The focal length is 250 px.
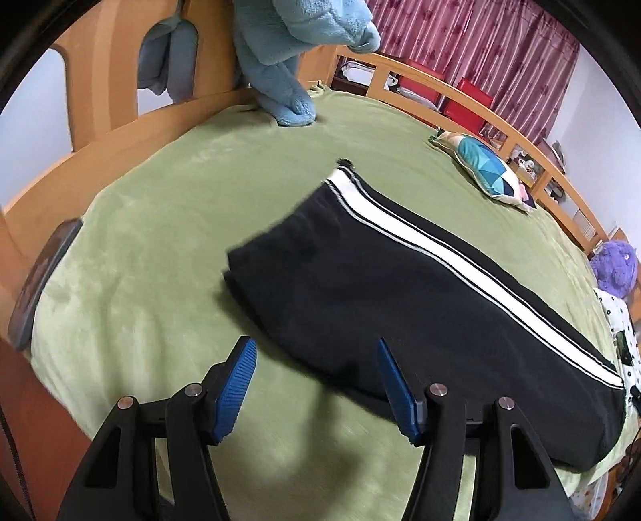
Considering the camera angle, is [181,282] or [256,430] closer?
[256,430]

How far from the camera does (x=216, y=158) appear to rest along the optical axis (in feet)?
0.943

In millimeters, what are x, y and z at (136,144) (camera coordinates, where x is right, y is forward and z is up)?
(-263, 248, 197)

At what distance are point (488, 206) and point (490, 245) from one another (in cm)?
21.3

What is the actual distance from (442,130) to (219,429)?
3.162 feet

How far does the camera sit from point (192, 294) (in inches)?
6.32

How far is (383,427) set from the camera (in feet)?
0.458

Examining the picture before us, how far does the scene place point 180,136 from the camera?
324 mm

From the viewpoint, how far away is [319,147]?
15.48 inches

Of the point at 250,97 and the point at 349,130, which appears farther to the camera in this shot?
the point at 349,130

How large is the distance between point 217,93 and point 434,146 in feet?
2.224

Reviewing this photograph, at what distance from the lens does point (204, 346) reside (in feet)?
0.464

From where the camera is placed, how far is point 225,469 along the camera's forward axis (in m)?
0.099

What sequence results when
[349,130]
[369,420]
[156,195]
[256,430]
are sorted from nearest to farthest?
[256,430], [369,420], [156,195], [349,130]

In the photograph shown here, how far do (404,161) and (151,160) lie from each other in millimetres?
485

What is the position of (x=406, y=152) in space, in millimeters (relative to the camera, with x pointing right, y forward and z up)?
(222, 528, 316)

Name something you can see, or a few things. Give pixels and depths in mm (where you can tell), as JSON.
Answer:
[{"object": "blue plush", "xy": [289, 80], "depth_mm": 397}, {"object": "green blanket", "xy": [160, 240], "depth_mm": 179}, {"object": "wooden rail", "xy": [460, 95], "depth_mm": 677}, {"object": "patterned pillow", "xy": [488, 168], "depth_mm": 517}, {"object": "purple plush", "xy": [613, 264]}]

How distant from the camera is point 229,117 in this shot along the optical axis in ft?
1.268
